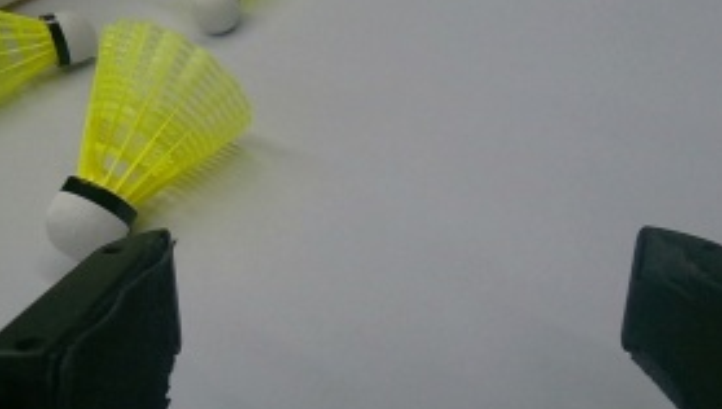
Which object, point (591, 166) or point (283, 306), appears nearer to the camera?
point (283, 306)

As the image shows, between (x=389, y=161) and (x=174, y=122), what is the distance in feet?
0.269

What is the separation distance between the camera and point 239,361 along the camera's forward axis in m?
0.163

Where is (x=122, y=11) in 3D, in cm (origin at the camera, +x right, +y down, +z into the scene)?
(-14.8, -12.0, 34.9)

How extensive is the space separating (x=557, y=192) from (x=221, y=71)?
13.0 cm

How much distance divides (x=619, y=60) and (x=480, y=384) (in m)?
0.183

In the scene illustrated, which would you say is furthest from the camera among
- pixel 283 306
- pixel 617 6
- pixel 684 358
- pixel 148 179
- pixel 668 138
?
pixel 617 6

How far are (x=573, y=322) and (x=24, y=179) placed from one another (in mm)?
221

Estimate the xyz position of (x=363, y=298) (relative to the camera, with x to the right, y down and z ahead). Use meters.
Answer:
(0.001, 0.030, 0.176)

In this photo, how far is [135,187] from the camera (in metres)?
0.197

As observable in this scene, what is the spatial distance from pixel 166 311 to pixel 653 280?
7.7 cm

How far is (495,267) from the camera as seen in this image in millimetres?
181

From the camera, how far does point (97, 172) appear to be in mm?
193

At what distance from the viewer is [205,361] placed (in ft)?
0.536

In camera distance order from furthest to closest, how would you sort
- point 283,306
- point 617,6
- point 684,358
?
point 617,6
point 283,306
point 684,358

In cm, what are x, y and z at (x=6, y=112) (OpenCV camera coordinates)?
(-17.6, -4.5, 27.5)

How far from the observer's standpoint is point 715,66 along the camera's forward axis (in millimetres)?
256

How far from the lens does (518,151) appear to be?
0.222 metres

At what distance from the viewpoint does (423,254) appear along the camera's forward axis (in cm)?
18.7

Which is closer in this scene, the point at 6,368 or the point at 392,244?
the point at 6,368

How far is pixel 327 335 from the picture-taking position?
16.7cm
